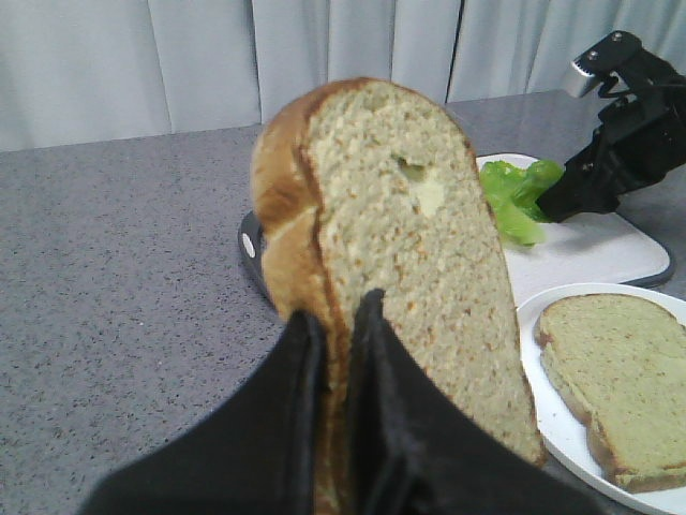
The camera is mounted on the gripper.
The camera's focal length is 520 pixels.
Locate any bread with one point.
[402, 246]
Estimate depth: the spot at [59, 370]. Don't use digits.
three hundred fifty-five millimetres
Which of the spot at [69, 186] or the spot at [161, 277] is the shorter distance from the camera?
the spot at [161, 277]
